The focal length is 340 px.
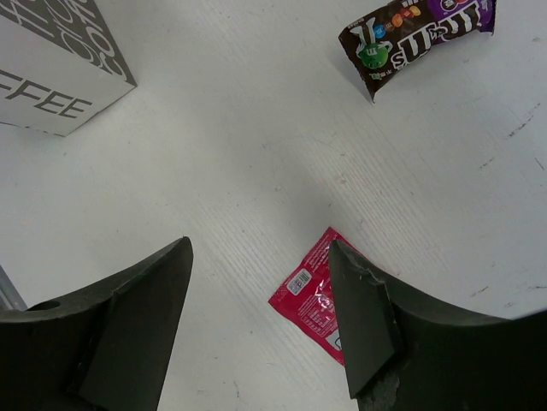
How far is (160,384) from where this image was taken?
11.3 centimetres

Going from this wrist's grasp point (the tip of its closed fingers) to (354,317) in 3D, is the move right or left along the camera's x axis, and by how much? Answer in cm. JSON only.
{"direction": "right", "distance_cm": 3.2}

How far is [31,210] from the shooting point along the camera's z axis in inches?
13.56

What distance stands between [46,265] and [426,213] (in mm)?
373

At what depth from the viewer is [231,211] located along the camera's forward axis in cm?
30.8

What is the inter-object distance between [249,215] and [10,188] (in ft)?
0.851

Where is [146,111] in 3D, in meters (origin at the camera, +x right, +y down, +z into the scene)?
(-0.122, -0.094, 0.319)

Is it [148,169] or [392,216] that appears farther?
[148,169]

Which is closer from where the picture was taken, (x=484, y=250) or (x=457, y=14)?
(x=457, y=14)

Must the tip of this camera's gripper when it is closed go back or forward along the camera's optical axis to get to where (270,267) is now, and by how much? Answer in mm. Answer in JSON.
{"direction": "forward", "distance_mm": 154}

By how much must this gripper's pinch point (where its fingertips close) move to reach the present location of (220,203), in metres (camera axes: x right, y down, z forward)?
(-0.042, -0.023, 0.160)

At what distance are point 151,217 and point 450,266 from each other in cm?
27.2

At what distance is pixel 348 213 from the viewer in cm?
29.0

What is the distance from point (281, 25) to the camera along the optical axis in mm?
294

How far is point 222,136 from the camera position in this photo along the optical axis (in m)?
0.307

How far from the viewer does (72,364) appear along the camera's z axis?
6.3 cm

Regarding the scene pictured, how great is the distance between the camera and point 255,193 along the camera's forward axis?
0.303 m

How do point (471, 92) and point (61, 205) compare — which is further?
point (61, 205)

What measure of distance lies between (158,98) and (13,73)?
11.5 cm

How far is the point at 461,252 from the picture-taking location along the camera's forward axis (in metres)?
0.275

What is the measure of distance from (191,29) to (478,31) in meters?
0.246

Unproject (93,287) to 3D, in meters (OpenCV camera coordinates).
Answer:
(-0.049, 0.021, 0.091)

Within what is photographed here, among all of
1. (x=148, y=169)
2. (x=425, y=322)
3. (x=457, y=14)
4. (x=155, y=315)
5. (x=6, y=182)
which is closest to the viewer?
(x=425, y=322)

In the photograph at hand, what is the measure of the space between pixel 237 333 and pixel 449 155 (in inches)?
9.56

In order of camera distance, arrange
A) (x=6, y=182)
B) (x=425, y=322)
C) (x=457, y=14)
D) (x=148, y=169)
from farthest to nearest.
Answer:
1. (x=6, y=182)
2. (x=148, y=169)
3. (x=457, y=14)
4. (x=425, y=322)

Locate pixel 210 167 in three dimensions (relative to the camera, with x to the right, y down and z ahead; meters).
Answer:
(-0.058, -0.040, 0.310)

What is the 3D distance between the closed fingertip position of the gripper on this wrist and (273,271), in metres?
0.158
